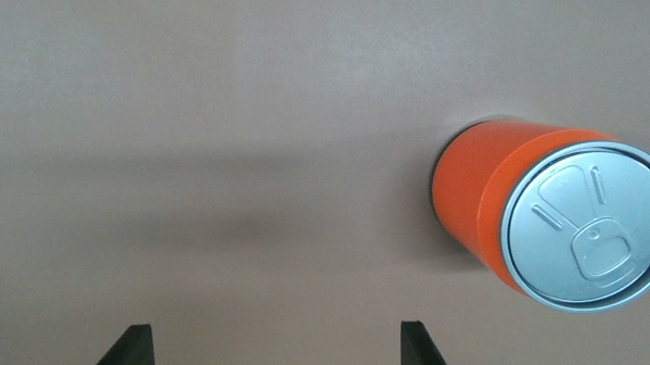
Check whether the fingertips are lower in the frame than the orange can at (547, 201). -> yes
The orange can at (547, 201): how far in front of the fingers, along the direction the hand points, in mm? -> 218 mm
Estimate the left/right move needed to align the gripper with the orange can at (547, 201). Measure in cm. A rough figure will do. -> right by 23 cm
